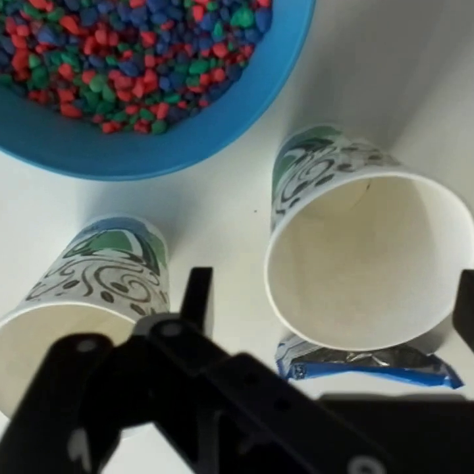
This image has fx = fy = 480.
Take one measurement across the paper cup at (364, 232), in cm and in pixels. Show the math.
Real size ~ 8.5 cm
Endpoints: (304, 339), (402, 165)
Apparent size = sqrt((402 - 304)**2 + (339 - 165)**2) = 200 px
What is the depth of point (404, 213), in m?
0.246
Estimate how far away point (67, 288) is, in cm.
21.2
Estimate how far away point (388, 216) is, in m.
0.261
